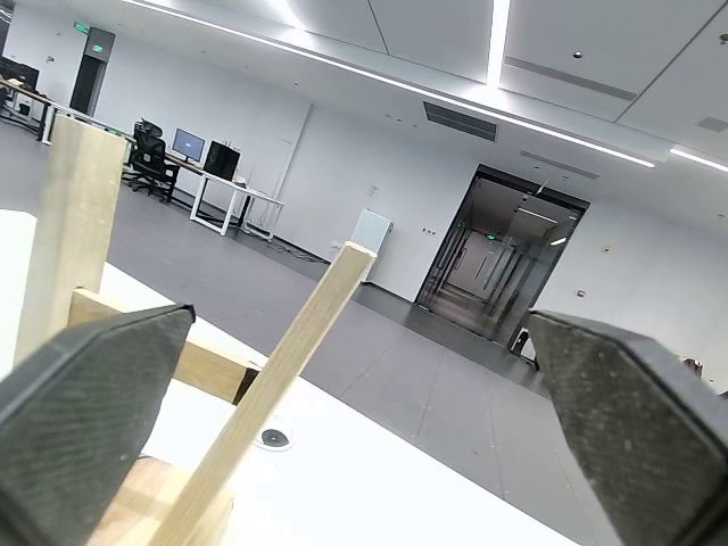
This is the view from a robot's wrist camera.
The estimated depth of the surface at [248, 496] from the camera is 285 millimetres.
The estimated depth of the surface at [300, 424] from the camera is 403 millimetres.
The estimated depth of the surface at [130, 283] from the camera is 558 millimetres.
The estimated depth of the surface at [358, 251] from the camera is 182 millimetres.
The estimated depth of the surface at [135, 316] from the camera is 72 millimetres.
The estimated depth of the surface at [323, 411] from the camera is 450 millimetres.
